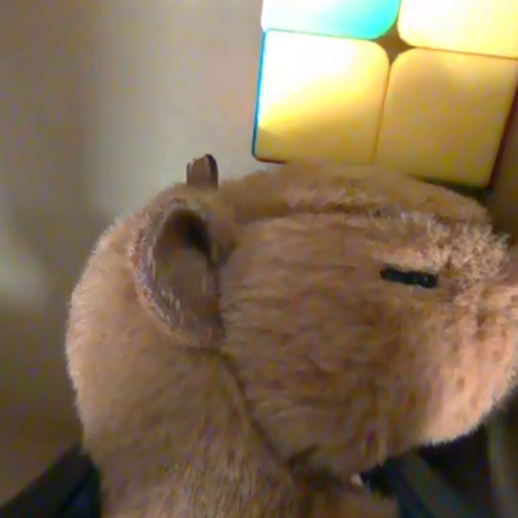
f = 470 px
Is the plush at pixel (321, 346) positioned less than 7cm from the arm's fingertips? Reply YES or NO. YES
